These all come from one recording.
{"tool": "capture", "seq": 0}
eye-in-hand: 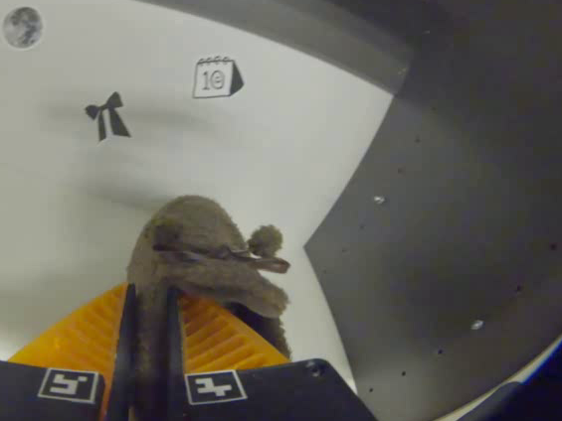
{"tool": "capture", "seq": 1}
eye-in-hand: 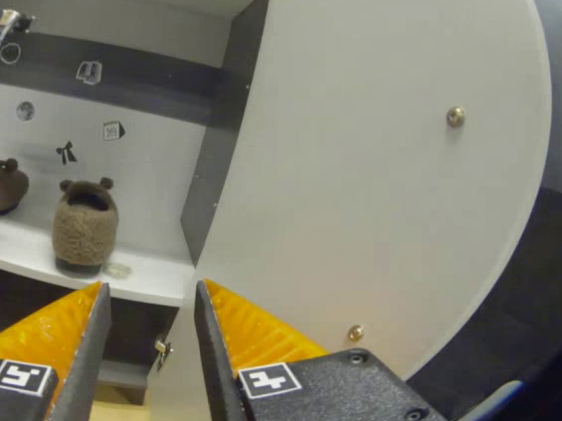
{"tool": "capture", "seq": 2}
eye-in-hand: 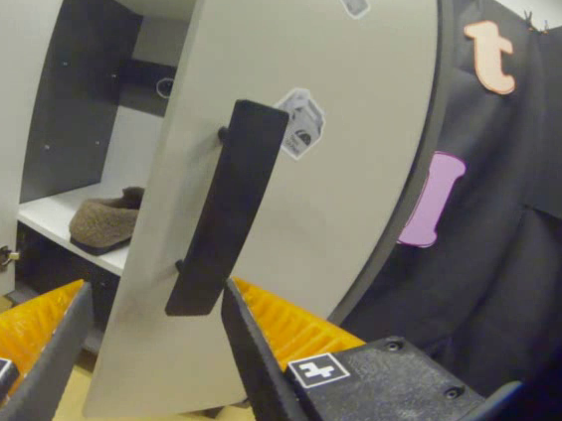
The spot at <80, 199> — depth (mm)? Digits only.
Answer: 518
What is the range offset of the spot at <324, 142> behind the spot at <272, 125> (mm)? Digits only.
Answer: 84
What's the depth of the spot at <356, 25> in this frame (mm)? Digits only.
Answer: 226
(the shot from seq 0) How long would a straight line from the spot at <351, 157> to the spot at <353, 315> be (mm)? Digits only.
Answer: 165
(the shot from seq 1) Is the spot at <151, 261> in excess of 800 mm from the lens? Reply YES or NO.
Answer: NO
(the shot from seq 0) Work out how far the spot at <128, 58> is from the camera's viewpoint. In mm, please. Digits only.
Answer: 199
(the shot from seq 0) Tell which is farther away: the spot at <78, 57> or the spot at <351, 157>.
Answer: spot at <351, 157>
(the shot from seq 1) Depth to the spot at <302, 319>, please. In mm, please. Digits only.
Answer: 181
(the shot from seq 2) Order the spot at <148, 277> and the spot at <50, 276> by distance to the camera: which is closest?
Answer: spot at <148, 277>
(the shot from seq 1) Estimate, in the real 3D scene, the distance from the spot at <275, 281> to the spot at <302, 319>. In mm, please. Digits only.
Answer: 43
